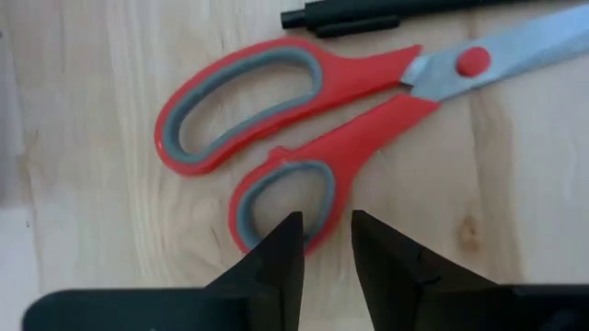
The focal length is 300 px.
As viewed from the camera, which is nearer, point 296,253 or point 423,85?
point 296,253

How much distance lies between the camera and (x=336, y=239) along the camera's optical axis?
11.5 centimetres

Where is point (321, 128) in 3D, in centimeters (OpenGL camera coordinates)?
(0.9, 1.5, -11.4)

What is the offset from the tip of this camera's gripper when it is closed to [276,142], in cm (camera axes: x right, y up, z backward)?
(-1.8, 2.9, -0.7)

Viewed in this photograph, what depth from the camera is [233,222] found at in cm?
11.5

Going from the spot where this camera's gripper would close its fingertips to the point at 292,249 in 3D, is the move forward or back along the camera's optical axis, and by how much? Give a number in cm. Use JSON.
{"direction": "back", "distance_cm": 3.4}

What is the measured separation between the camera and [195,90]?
11.3 cm

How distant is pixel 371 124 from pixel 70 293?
92 millimetres

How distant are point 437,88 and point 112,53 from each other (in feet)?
0.42

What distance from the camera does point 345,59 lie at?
0.10 meters

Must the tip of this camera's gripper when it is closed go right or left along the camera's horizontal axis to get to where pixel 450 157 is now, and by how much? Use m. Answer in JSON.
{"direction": "right", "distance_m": 0.047}

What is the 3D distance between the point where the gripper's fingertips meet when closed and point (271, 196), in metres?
0.02

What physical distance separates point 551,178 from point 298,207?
0.09m

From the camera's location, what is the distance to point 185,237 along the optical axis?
0.12 meters

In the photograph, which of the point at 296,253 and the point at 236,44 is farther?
the point at 236,44

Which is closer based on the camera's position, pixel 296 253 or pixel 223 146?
pixel 296 253

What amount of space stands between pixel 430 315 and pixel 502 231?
7.4cm

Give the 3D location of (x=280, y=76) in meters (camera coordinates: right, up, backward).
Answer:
(-0.006, 0.036, -0.115)

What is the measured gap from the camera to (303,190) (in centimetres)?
11.6

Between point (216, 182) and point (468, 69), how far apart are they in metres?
0.10

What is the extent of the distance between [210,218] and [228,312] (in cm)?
9.0

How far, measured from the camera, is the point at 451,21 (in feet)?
0.35

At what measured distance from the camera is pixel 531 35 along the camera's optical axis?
100mm

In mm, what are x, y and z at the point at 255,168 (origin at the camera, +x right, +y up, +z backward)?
(-16, 0, -113)

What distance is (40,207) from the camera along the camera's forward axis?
13.0 centimetres
